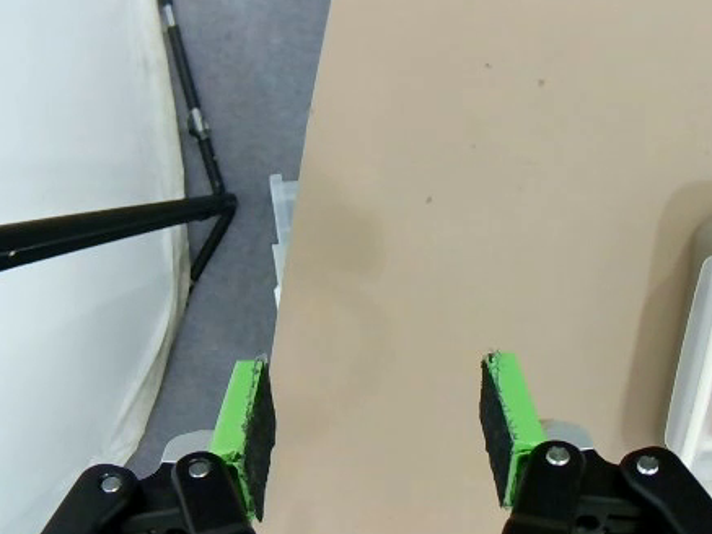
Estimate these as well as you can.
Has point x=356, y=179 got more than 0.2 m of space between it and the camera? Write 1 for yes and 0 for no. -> 1
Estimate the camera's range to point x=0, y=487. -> 0.853 m
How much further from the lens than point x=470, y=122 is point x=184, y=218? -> 0.569 m
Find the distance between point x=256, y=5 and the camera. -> 1.217 m
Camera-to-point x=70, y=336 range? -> 0.957 m
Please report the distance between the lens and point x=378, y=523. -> 0.370 m
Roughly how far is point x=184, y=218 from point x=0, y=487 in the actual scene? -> 0.584 m
